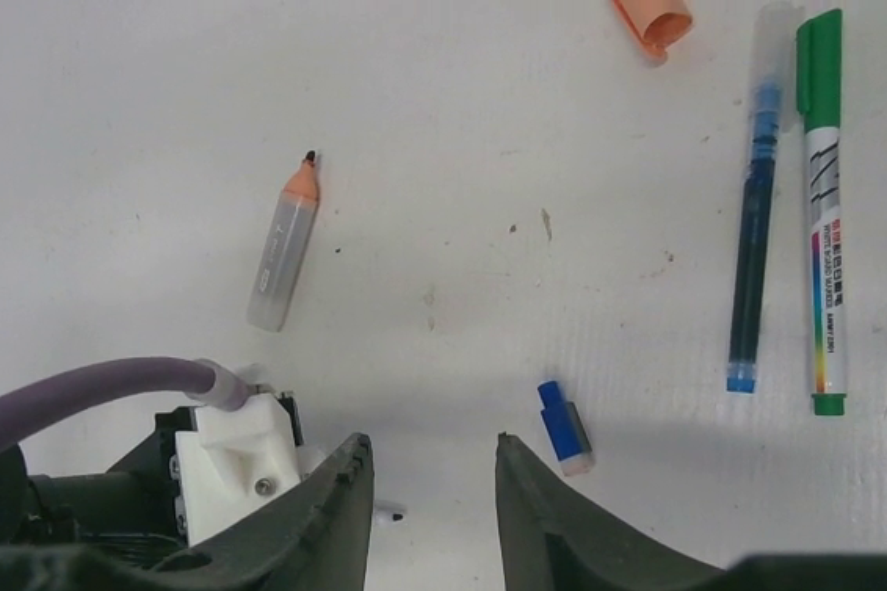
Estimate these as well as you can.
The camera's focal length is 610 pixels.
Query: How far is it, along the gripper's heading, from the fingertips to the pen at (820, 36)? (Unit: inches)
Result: About 5.7 in.
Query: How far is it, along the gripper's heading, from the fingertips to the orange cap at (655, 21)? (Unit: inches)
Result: About 7.1 in.
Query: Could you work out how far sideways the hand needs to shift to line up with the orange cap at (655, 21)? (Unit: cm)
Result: 8.6 cm right.
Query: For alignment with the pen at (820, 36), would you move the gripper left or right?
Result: Right.
